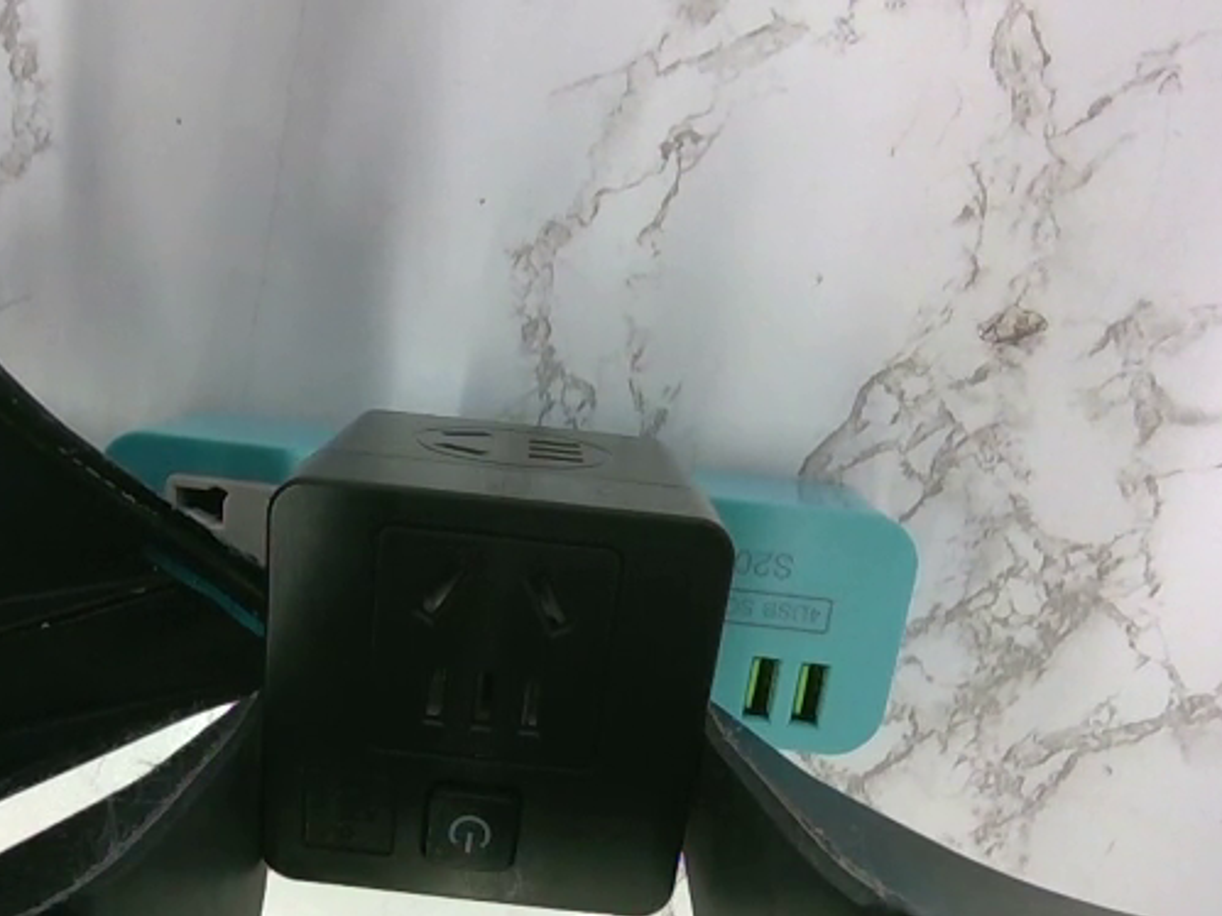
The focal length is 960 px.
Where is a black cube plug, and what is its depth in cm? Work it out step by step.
Position in the image: (488, 650)
Endpoints: (268, 637), (708, 686)
Size in pixels = sqrt((708 - 268)^2 + (686 - 637)^2) = 443 px
Physical size ≈ 5.7 cm
Depth = focal length * physical size / size in pixels = 960 * 5.7 / 443 = 12.4 cm
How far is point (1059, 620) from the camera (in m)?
0.210
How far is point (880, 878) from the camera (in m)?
0.080
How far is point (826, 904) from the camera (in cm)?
8.0
